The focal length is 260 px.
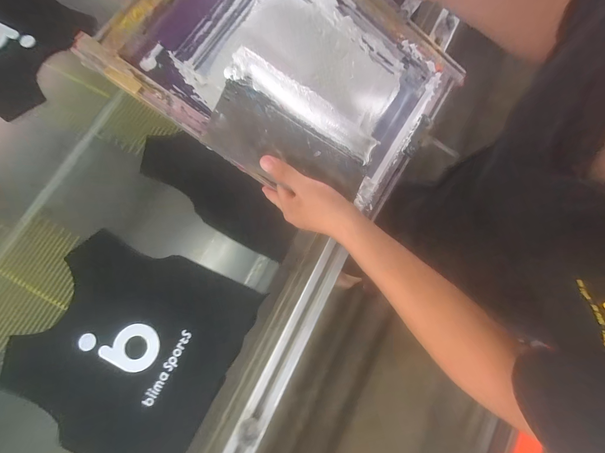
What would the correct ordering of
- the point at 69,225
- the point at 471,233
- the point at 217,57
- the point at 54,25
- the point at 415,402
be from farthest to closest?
the point at 415,402 → the point at 54,25 → the point at 69,225 → the point at 217,57 → the point at 471,233

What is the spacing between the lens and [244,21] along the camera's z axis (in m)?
0.43

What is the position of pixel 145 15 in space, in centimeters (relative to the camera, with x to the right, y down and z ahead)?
(-22.4, -30.1, 37.5)

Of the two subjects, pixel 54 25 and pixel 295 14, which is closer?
pixel 295 14

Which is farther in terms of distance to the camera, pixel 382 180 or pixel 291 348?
pixel 291 348

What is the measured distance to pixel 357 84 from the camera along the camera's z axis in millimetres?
478

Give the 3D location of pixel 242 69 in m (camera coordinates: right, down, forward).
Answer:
(-0.071, -0.186, 0.312)

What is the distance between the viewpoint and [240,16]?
0.43 meters

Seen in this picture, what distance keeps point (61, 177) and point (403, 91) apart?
29.86 inches

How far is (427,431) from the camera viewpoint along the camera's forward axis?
1.21 metres

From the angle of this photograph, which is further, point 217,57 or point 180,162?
point 180,162

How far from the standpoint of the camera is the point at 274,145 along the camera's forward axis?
337 millimetres

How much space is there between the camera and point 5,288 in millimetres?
551

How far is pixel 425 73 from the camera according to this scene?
0.51 metres

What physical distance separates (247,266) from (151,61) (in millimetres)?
400

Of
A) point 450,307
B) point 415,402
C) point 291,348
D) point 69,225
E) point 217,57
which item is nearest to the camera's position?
point 450,307

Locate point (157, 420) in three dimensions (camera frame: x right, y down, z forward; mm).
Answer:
(-317, 422, 574)

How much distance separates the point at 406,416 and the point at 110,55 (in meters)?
1.63

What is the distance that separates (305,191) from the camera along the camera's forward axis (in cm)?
31.2

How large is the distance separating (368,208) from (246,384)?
1.381 feet

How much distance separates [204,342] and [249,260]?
261 mm

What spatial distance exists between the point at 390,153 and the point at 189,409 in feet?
2.29

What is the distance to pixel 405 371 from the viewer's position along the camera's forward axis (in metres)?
1.33
